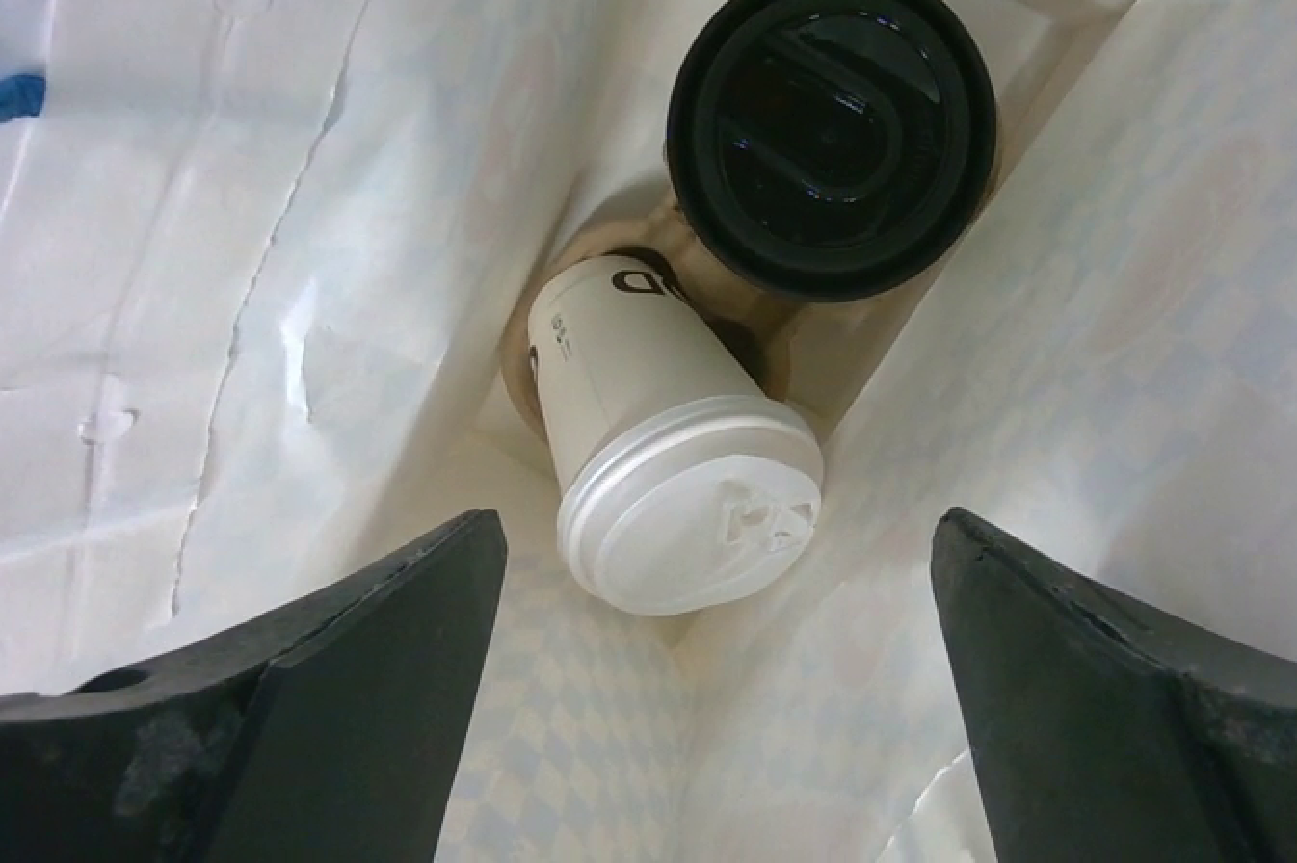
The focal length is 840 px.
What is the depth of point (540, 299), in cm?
34.3
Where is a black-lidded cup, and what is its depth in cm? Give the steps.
Position in the image: (829, 124)
Edges: (695, 233), (965, 31)
Apparent size = sqrt((965 - 695)^2 + (233 - 31)^2) = 337 px
Physical size: about 8.5 cm
Distance = focal length * physical size / apparent size = 840 * 8.5 / 337 = 21.2 cm
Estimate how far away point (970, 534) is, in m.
0.127
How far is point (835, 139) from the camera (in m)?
0.216
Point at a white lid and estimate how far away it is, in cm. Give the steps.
Position in the image: (683, 469)
Edges: (571, 571), (817, 447)
Apparent size = sqrt((817 - 571)^2 + (571 - 447)^2) = 275 px
Physical size: about 8.6 cm
Distance = focal length * physical size / apparent size = 840 * 8.6 / 275 = 26.3 cm
